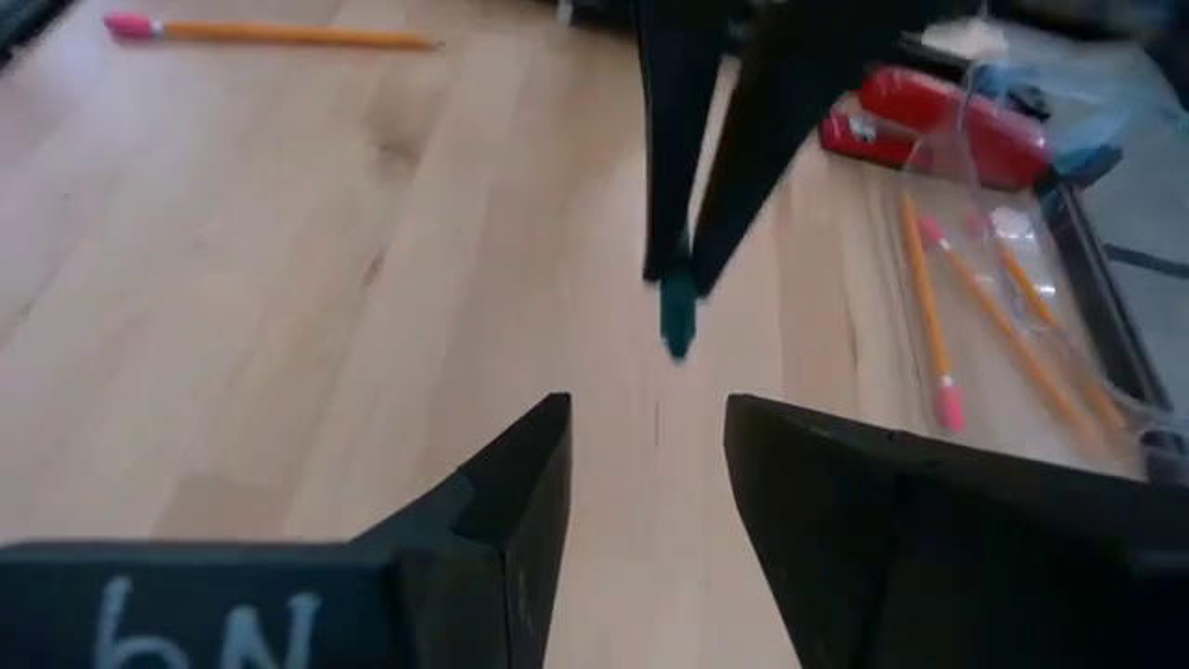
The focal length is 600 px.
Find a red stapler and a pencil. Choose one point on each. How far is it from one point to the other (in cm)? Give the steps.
Red stapler: at (911, 103), depth ≈ 43.8 cm
Pencil: at (1050, 391), depth ≈ 39.0 cm
Difference across the image ≈ 21.8 cm
Depth difference = 43.8 - 39.0 = 4.8 cm
Distance = sqrt(difference across the image^2 + depth difference^2) = sqrt(21.8^2 + 4.8^2) = 22.3 cm
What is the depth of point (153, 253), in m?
0.300
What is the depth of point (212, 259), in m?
0.306
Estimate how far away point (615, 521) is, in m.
0.283
